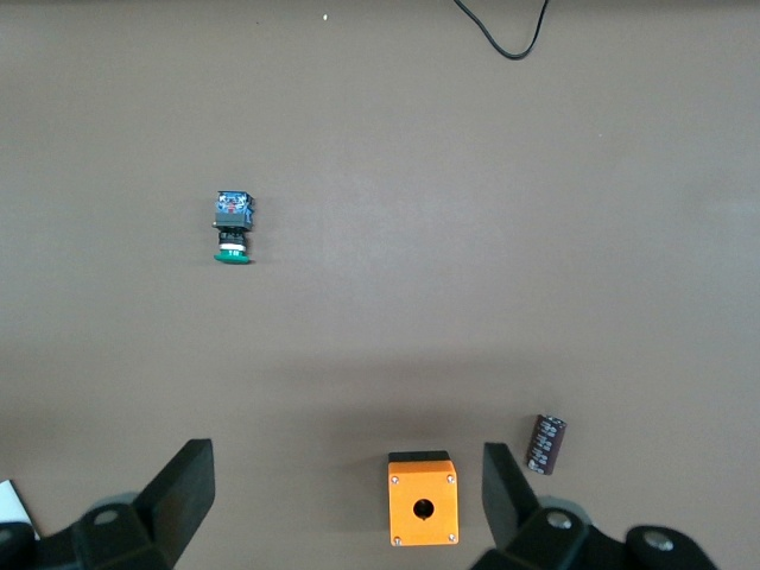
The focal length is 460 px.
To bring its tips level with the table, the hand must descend 38 centimeters.
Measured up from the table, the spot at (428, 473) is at 6 centimeters.
